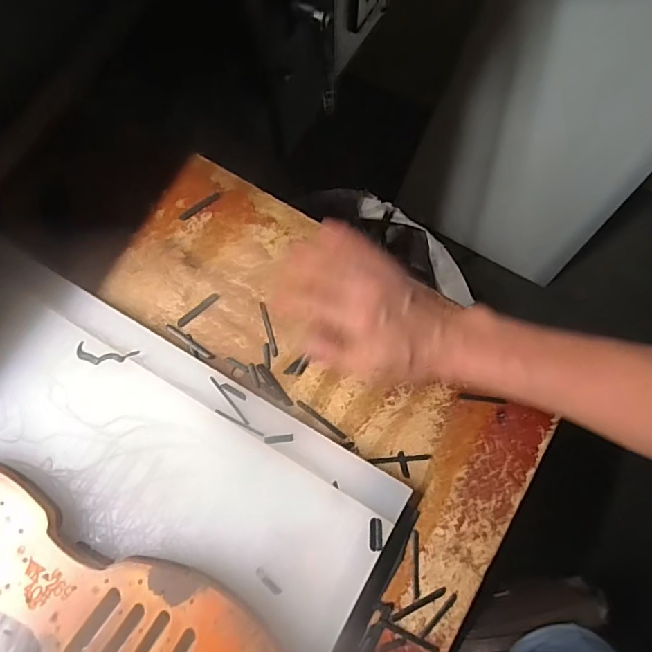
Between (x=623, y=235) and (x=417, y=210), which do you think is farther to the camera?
(x=623, y=235)

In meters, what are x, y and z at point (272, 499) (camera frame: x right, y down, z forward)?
(-0.040, 0.129, 0.348)

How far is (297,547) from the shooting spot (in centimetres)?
33.9

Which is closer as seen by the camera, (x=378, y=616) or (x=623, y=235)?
(x=378, y=616)

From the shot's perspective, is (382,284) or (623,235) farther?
(623,235)

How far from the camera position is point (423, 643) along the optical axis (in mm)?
366

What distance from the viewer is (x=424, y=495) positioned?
1.280 ft

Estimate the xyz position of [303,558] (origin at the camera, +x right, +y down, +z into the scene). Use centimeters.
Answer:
(-1.6, 16.7, 33.6)

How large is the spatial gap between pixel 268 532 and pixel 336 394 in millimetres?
122

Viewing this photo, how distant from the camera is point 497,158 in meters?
1.210

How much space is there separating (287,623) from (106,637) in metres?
0.116

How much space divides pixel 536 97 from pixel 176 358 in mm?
1105

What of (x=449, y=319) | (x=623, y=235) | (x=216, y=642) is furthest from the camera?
(x=623, y=235)

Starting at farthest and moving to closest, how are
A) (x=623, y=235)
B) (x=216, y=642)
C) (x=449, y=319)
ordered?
(x=623, y=235)
(x=449, y=319)
(x=216, y=642)

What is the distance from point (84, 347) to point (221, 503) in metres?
0.162

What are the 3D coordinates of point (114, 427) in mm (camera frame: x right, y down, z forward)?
(-160, 77, 355)

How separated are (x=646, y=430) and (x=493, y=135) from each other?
1.042 meters

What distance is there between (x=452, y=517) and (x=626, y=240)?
1684mm

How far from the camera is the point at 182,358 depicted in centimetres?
38.2

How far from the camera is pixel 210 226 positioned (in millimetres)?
433

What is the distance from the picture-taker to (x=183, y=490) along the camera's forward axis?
13.55 inches

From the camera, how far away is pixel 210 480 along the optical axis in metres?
0.348

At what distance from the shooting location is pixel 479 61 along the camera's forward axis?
111.8cm
